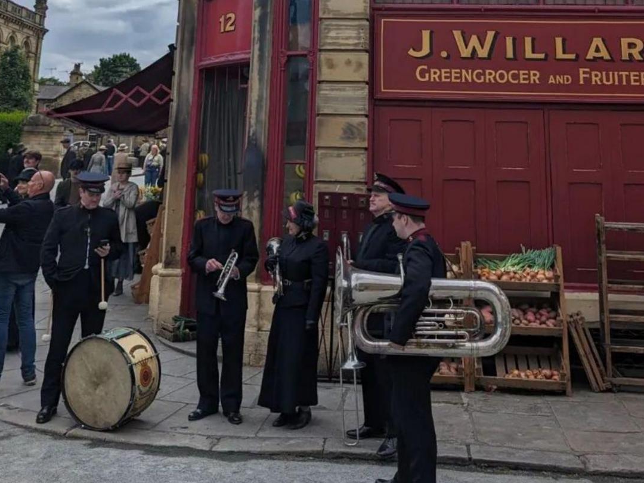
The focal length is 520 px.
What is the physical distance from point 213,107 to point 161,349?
3.82 metres

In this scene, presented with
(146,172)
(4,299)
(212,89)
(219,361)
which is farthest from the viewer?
(146,172)

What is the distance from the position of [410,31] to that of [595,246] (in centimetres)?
377

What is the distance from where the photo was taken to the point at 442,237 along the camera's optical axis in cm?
693

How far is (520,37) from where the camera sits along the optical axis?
274 inches

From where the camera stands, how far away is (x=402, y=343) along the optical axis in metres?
3.33

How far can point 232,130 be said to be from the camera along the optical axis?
830 cm

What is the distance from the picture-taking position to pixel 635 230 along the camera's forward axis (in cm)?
598

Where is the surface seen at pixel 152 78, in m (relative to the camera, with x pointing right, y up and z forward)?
(-3.17, 3.05, 9.87)

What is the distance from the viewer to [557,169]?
6.81 meters

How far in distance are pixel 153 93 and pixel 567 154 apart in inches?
285

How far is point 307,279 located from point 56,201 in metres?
6.04

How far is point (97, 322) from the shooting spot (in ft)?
17.3

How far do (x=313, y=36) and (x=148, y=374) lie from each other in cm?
495

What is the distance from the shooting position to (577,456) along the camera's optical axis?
14.0 ft

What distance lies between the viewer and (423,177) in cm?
698

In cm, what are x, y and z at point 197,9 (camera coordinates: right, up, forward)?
(-203, 378, 858)

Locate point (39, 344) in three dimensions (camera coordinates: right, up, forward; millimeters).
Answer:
(-4021, -1464, 7571)

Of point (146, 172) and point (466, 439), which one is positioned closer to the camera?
point (466, 439)

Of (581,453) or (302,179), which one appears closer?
(581,453)

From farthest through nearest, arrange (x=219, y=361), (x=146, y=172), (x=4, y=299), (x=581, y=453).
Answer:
(x=146, y=172) > (x=219, y=361) > (x=4, y=299) > (x=581, y=453)

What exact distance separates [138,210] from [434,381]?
6.52 m

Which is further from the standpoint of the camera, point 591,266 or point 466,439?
point 591,266
